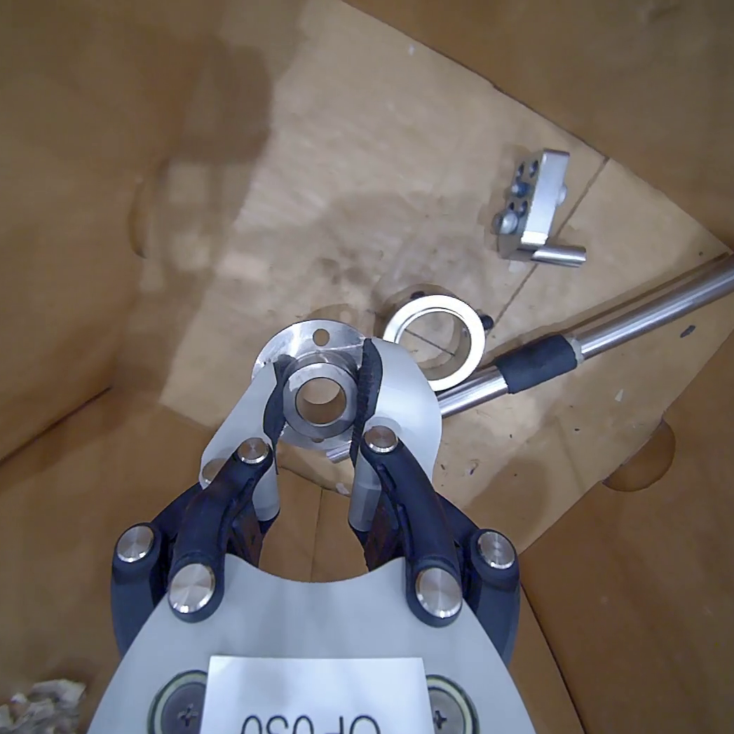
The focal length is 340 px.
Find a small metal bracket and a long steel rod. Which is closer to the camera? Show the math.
Small metal bracket: at (533, 207), depth: about 12.4 cm
Long steel rod: at (635, 322), depth: about 14.5 cm
Comparison: 12.4 < 14.5
Answer: small metal bracket
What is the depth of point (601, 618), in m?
0.158
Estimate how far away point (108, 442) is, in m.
0.163
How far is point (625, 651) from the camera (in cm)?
14.0
